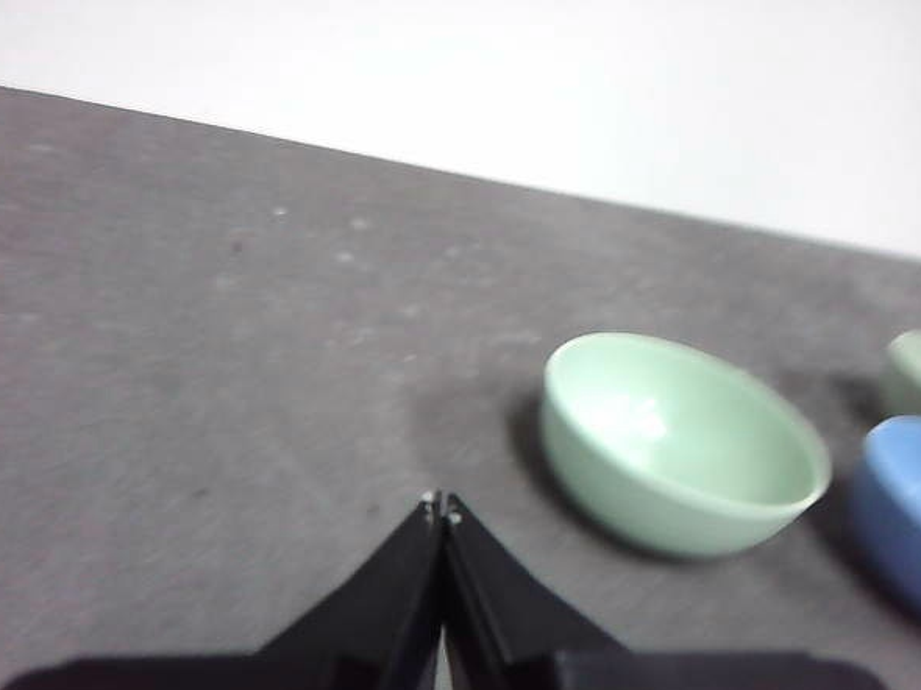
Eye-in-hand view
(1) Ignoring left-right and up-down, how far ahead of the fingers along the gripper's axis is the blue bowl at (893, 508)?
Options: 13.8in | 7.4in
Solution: 7.4in
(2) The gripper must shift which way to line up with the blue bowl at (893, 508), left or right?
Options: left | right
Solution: right
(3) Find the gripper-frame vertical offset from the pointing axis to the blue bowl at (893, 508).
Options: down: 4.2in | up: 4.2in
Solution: down: 4.2in
